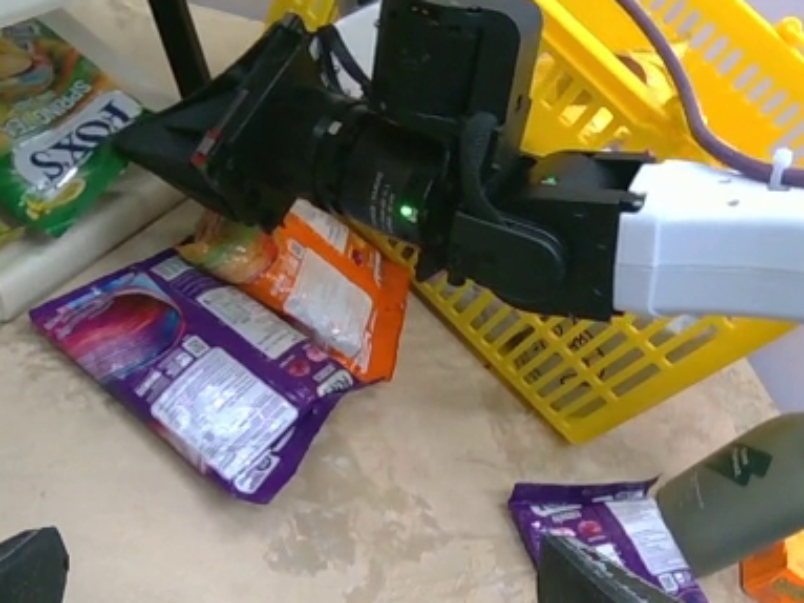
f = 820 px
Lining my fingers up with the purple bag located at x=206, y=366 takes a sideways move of 6.6 cm left.
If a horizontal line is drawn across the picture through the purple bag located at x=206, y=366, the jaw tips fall below it.
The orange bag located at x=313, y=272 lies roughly 41.6 cm from the fingertips.
